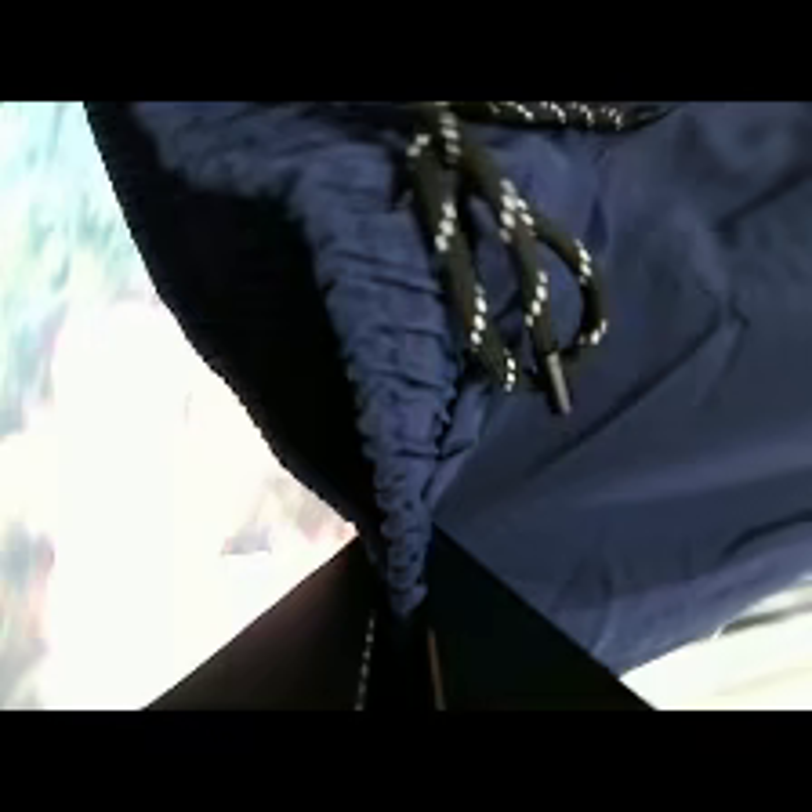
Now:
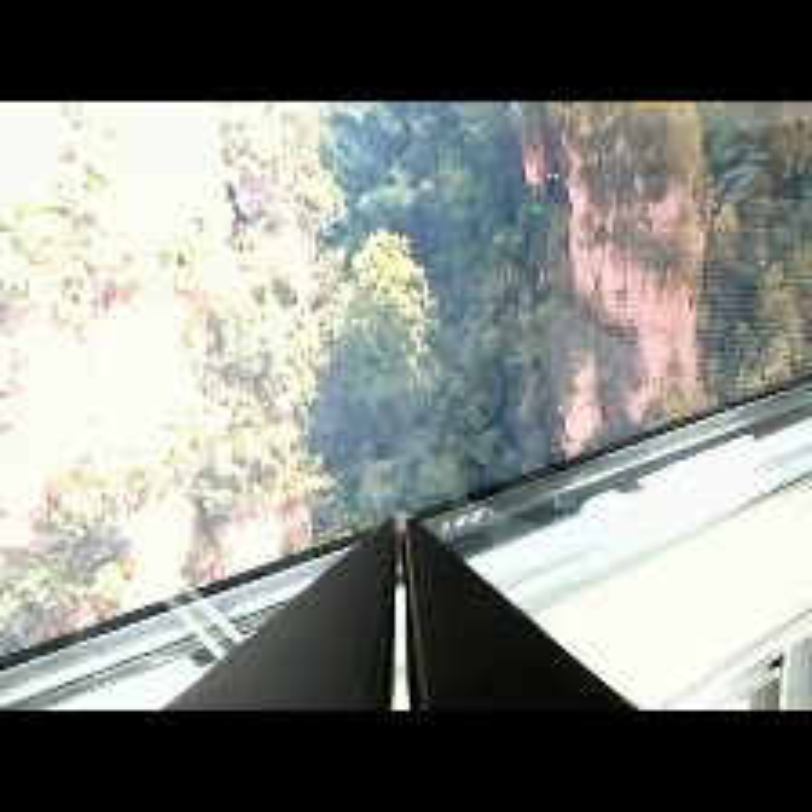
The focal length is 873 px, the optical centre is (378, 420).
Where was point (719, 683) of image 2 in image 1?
out of view
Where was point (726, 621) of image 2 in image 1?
out of view
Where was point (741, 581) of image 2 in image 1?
out of view
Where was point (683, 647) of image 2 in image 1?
out of view
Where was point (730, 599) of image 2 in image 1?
out of view
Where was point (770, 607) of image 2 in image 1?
out of view
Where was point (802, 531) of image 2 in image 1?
out of view
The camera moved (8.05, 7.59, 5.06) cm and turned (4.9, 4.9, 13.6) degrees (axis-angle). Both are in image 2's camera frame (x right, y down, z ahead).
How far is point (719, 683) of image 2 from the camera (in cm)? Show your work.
In image 1: out of view, so can't triangulate
Depth by eye ≈ 47.7 cm
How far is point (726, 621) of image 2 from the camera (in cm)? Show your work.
In image 1: out of view, so can't triangulate
Depth by eye ≈ 47.0 cm
